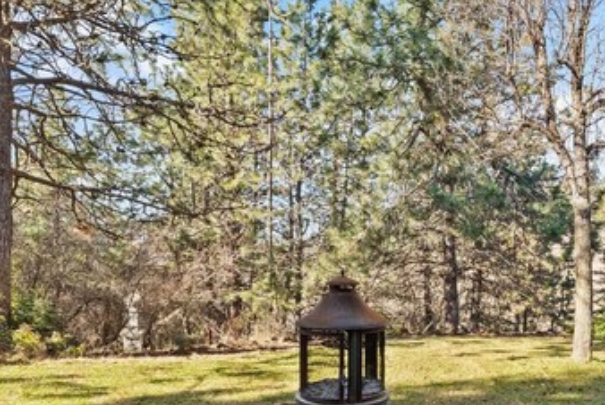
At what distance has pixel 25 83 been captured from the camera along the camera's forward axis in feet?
23.2

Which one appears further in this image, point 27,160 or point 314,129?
point 314,129

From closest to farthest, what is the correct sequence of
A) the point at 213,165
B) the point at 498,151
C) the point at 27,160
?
the point at 498,151 < the point at 27,160 < the point at 213,165

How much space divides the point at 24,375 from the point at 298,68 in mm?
7042

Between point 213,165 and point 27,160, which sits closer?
point 27,160

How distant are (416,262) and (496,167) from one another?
287 centimetres

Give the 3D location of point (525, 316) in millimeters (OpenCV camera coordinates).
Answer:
(5397, 2736, 11478)

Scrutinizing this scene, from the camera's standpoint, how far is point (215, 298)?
9721 millimetres

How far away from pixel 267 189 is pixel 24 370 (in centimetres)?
518

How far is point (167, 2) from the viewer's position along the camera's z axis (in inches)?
240

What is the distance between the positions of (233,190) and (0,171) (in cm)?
378

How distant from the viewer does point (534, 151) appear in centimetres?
675

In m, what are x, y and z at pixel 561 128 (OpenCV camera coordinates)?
(3.31, -0.95, 6.26)

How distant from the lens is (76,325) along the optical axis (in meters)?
9.23

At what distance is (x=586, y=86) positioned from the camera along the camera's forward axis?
20.4ft

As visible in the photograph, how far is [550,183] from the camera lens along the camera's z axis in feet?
30.6

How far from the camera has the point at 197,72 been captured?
8202 mm

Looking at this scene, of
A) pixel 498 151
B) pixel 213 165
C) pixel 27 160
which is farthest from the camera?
pixel 213 165

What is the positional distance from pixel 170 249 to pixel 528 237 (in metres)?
7.25

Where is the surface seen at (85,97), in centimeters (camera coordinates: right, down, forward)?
(-249, -118, 665)

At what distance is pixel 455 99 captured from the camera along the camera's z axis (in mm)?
7930

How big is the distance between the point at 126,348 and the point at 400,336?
4.96m

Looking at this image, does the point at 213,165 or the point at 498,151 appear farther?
the point at 213,165
